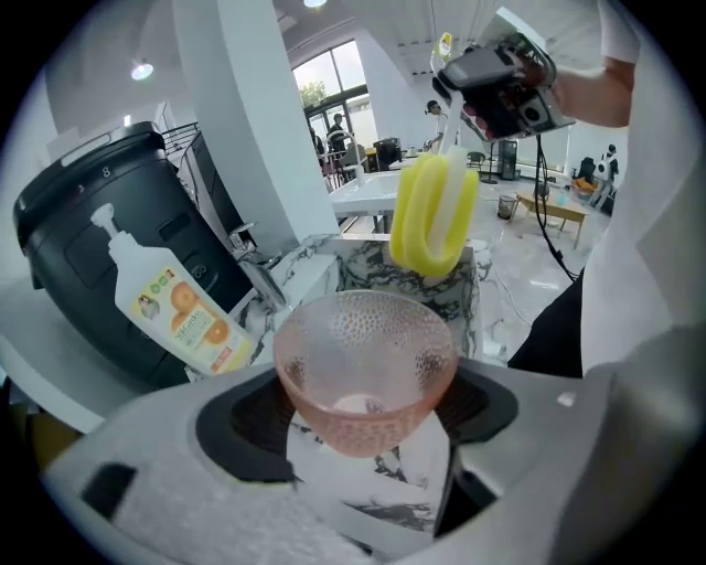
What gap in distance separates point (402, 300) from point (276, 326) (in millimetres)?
282

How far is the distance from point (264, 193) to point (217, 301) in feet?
1.294

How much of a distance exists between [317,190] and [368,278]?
1.065ft

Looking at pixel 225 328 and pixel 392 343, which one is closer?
pixel 392 343

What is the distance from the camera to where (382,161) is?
9.194 feet

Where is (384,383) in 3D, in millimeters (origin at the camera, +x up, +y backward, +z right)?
(-72, -104, 19)

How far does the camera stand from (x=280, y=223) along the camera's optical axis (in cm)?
42.9

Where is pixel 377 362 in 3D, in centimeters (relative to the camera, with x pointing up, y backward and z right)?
(-5.6, -10.5, 1.4)

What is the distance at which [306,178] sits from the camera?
43.5 centimetres

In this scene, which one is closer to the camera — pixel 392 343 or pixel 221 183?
pixel 392 343

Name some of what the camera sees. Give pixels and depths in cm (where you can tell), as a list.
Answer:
- pink translucent cup (364, 370): 10.6 cm
- orange label (182, 321)
- black bin (111, 222)

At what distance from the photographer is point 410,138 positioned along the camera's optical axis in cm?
328.1

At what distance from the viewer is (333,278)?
43.7cm

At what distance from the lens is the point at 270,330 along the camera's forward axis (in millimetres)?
293

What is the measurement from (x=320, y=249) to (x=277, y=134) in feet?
1.082

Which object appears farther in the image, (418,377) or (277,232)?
(277,232)

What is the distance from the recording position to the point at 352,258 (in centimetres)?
44.3

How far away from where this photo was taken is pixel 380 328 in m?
0.103
